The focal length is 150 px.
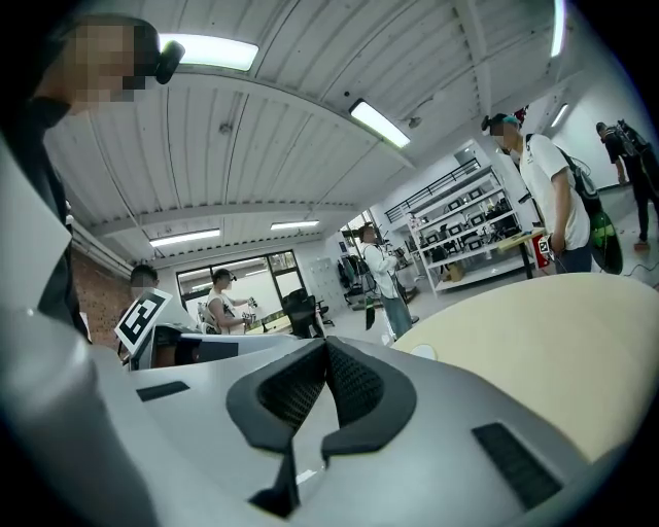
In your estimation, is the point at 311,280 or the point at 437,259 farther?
the point at 311,280

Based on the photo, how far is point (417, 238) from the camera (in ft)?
9.75

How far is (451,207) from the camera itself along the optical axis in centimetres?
240.9

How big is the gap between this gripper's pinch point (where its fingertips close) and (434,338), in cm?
69.2

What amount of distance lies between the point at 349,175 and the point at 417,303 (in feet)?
10.00

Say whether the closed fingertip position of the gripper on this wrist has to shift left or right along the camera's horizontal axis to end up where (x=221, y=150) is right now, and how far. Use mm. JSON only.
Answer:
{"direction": "left", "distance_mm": 1262}

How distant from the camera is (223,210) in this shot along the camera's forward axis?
237.9 centimetres

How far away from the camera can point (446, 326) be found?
1.834 ft

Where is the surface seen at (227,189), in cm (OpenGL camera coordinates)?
(-158.3, 110.0, -212.4)

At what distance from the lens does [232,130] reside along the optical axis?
1270 millimetres

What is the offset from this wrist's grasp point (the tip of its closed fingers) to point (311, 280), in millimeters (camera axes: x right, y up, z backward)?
(-449, -625, -4670)

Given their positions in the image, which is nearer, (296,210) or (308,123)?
(308,123)

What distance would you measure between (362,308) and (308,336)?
9.106 ft

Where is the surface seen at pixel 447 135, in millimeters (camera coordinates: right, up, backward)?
(2533, 2581, -2230)

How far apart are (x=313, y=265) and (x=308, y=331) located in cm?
304.5

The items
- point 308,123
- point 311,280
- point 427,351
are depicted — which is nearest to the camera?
point 427,351

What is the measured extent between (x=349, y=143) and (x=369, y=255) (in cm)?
179.7

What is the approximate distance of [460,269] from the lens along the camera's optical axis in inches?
99.38

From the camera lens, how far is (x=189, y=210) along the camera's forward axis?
6.656 ft

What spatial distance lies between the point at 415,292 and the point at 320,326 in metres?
2.67

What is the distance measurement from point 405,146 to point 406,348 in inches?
133.76

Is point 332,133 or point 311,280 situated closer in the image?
point 332,133

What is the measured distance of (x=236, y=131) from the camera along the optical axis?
4.283 ft

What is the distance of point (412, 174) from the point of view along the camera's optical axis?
3.13 m

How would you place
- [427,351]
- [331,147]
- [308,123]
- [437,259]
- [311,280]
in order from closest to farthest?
[427,351] → [308,123] → [331,147] → [437,259] → [311,280]

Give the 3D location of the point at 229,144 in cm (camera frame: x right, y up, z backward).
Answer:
(-115.4, 136.0, -142.4)

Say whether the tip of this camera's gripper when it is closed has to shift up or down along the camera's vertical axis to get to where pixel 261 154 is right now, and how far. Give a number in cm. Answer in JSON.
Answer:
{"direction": "up", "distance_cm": 145.8}
